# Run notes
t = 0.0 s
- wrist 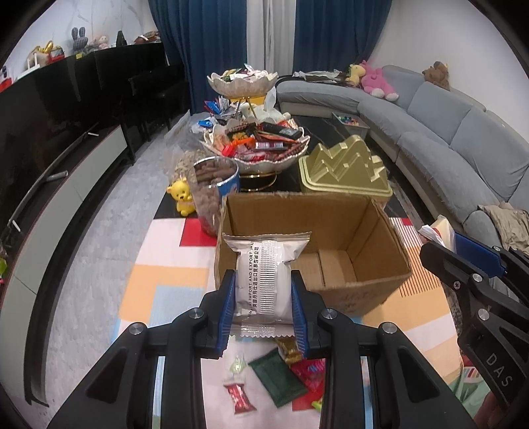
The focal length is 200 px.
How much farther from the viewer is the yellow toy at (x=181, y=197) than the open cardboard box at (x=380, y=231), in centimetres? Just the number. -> 15.8
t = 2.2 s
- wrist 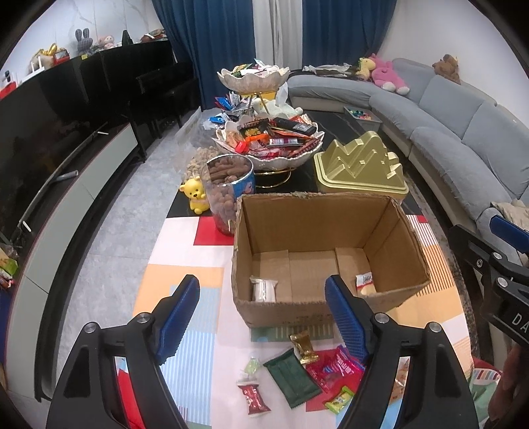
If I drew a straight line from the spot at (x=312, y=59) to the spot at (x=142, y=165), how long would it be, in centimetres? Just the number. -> 222.0
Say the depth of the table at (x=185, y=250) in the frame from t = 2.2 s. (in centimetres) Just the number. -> 40.5
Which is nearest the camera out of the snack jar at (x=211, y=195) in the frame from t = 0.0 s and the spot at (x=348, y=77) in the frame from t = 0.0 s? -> snack jar at (x=211, y=195) in the frame from t = 0.0 s
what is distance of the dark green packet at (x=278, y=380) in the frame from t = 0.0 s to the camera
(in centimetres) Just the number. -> 23.5
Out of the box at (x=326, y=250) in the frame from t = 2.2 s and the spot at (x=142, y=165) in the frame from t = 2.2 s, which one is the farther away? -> spot at (x=142, y=165) in the frame from t = 2.2 s
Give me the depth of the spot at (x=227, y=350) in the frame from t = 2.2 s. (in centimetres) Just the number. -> 27.7
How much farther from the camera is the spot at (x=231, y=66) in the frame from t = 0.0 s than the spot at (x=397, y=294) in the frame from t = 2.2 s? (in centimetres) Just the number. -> 166.6
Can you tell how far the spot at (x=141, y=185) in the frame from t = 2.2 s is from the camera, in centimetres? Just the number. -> 126.8
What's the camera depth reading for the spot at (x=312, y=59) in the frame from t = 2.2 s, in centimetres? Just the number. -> 179.5
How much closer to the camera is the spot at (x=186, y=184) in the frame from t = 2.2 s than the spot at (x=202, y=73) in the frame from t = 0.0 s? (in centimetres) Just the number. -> 143.6
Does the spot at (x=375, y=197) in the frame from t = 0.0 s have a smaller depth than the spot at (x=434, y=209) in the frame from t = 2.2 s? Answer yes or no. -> yes
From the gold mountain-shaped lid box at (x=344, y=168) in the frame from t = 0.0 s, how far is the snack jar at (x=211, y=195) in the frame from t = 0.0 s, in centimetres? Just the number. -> 25.4
